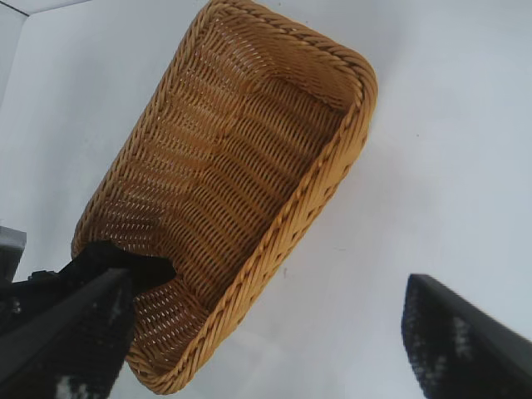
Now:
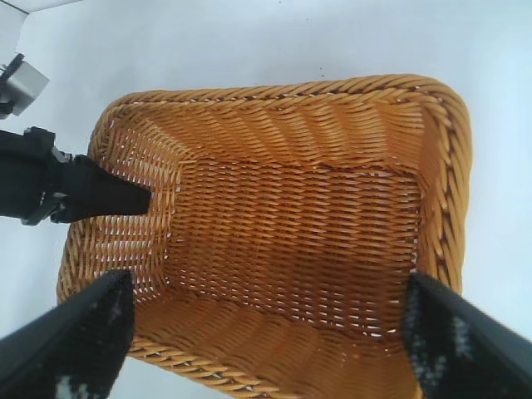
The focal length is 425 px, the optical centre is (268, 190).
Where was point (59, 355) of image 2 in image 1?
on the gripper
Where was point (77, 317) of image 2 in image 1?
on the gripper
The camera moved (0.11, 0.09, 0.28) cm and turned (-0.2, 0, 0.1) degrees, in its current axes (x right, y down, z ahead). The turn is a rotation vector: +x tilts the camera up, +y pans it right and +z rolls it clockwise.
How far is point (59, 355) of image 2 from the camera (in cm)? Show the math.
Same point in image 1: it moves with the camera, so can't triangulate
Depth ~ 8.1 cm
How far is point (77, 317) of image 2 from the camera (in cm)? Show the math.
Same point in image 1: it moves with the camera, so can't triangulate
Depth ~ 8.9 cm
